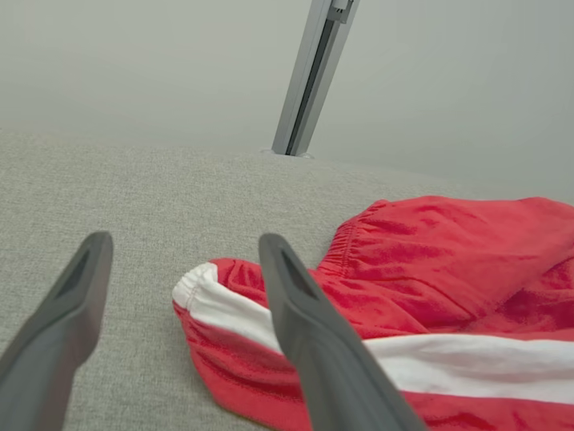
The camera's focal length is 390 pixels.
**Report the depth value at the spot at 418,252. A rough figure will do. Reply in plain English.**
The depth is 238 mm.

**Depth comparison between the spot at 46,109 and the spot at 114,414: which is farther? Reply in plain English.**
The farther one is the spot at 46,109.

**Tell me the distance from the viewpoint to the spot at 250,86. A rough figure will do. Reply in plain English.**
666 mm.

